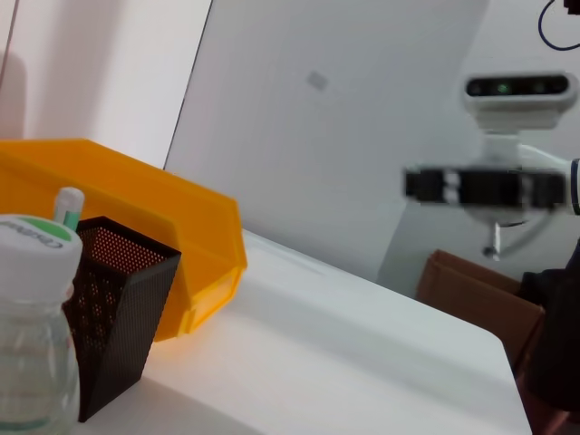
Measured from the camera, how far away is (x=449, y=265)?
2849mm

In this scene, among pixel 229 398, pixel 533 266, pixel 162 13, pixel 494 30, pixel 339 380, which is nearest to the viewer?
pixel 229 398

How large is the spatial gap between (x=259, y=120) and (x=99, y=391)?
60.3 cm

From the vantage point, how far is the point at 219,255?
1.814ft

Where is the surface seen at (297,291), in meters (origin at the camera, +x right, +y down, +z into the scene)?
(0.018, 0.093, 0.717)

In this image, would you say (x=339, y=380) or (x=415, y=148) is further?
(x=415, y=148)

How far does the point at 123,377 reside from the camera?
0.39 meters

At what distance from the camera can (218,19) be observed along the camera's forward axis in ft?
2.88

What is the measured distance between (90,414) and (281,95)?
0.62m

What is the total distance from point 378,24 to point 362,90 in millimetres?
97

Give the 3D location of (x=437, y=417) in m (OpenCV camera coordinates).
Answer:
(0.145, 0.187, 0.528)

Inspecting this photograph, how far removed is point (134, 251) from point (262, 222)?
52.3 cm

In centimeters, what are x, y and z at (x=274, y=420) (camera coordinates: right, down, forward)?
(-0.8, 15.7, 43.5)

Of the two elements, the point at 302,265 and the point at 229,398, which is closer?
the point at 229,398

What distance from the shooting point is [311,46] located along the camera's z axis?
33.64 inches

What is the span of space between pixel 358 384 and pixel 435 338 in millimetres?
228

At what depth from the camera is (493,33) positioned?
2.46m

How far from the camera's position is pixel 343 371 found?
1.809ft

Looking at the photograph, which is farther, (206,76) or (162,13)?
(206,76)

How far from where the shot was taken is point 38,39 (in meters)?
0.54

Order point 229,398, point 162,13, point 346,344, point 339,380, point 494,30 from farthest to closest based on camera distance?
1. point 494,30
2. point 162,13
3. point 346,344
4. point 339,380
5. point 229,398

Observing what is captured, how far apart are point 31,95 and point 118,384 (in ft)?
1.08

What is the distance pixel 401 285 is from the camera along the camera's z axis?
294.9 centimetres
